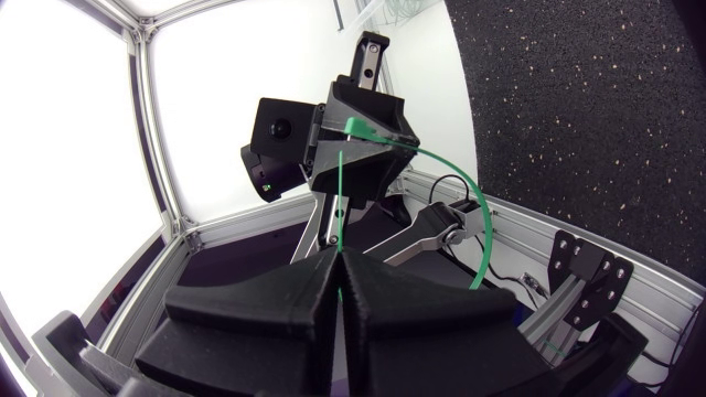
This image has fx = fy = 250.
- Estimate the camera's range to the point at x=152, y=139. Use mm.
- About 593 mm.
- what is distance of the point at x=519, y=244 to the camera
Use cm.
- About 37.3 cm from the camera.
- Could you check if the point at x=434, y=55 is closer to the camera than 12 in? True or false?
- False
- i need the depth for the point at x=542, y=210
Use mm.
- Estimated at 327 mm.
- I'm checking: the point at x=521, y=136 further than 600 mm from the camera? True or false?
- False
